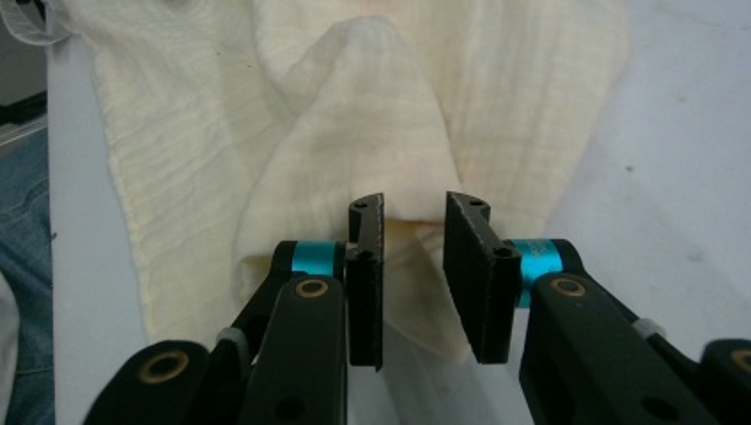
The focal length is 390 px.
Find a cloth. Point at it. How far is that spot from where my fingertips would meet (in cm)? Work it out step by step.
Where the fingertips would meet: at (405, 234), depth: about 11.2 cm
Cloth: at (287, 107), depth: about 15.9 cm
Forward = object depth - fingertip depth = 15.9 - 11.2 = 4.7 cm
Right of the fingertips: about -4.5 cm
Down from the fingertips: about -5.0 cm
Total distance = sqrt(forward^2 + right^2 + down^2) = sqrt(4.7^2 + (-4.5)^2 + (-5.0)^2) = 8.2 cm
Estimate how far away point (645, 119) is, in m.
0.129
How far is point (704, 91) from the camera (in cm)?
13.0
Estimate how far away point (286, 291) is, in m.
0.067
